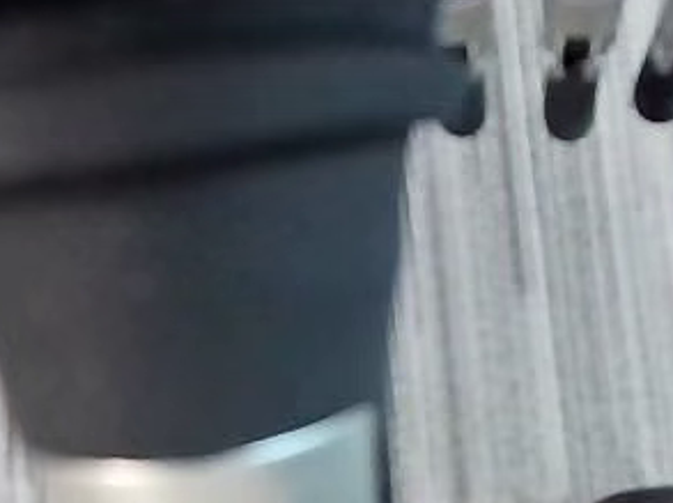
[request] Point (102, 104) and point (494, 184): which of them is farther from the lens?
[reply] point (494, 184)
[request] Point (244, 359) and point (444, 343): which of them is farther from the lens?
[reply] point (444, 343)
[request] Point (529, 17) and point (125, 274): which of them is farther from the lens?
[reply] point (529, 17)
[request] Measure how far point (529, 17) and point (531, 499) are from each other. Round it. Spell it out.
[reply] forty-two centimetres
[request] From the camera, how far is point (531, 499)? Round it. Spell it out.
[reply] fifty-four centimetres
